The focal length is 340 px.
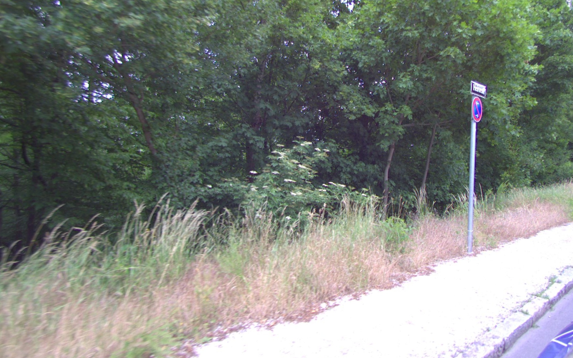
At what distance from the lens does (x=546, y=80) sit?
16.4 m

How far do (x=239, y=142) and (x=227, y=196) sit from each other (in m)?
2.15

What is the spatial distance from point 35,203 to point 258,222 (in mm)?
4551

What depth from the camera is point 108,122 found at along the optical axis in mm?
7163

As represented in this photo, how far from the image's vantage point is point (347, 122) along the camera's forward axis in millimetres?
11289

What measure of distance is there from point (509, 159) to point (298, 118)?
15.1 m

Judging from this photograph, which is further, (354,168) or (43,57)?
(354,168)

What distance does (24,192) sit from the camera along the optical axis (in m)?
5.85

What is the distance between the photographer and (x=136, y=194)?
7421 mm

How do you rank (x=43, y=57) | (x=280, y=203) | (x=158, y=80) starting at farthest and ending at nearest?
1. (x=280, y=203)
2. (x=158, y=80)
3. (x=43, y=57)

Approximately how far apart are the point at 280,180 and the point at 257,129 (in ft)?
9.10

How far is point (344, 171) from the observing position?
33.3 ft

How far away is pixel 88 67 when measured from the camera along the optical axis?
3.99 meters

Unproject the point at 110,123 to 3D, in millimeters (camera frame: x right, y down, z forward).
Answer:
(-3726, -1131, 7227)

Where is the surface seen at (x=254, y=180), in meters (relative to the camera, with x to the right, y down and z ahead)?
(-0.77, 0.03, 8.06)

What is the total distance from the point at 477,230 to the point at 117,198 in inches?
303

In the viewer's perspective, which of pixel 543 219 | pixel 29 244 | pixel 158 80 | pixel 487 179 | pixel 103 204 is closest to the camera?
pixel 158 80

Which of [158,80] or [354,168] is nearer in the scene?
[158,80]

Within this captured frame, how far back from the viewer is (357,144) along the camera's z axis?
1144 cm

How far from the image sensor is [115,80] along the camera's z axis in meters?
5.03

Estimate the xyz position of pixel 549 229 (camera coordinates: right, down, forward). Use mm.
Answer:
(6455, 1183, 8220)

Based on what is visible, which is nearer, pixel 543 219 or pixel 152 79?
pixel 152 79

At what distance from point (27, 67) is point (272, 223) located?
4.85 m
